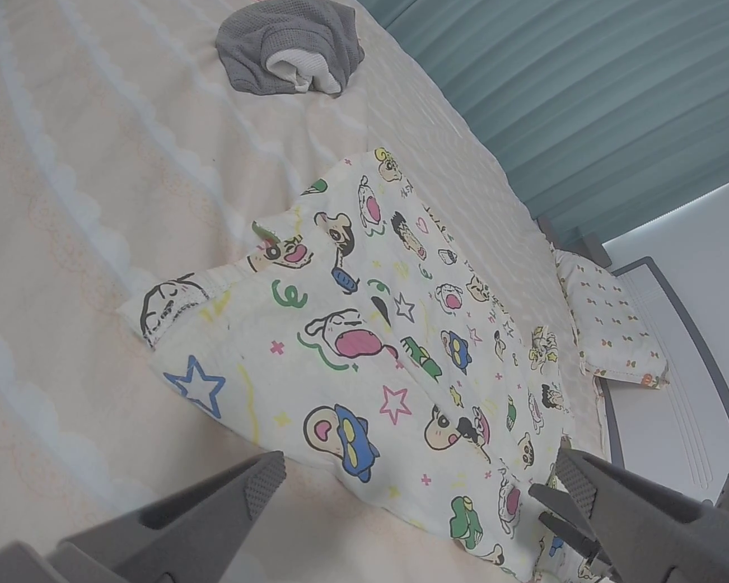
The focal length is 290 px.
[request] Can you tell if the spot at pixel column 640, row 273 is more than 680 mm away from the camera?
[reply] Yes.
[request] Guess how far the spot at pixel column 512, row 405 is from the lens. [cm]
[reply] Looks like 31.9 cm.
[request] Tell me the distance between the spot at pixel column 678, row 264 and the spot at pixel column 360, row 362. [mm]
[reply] Straight line: 1661 mm.
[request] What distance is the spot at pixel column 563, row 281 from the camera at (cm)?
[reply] About 101.5 cm from the camera.
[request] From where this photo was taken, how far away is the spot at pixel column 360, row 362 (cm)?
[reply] 18.2 cm or so.
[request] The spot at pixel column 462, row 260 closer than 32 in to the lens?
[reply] Yes.
